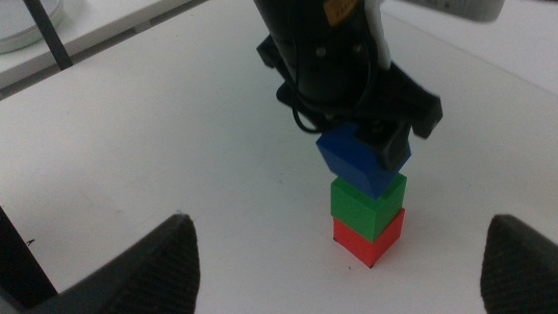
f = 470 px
What direction, left or right, puts the gripper in line with the green cube?
The answer is right.
How far off is the green cube from whoever took this picture?
Maybe 41.1 cm.
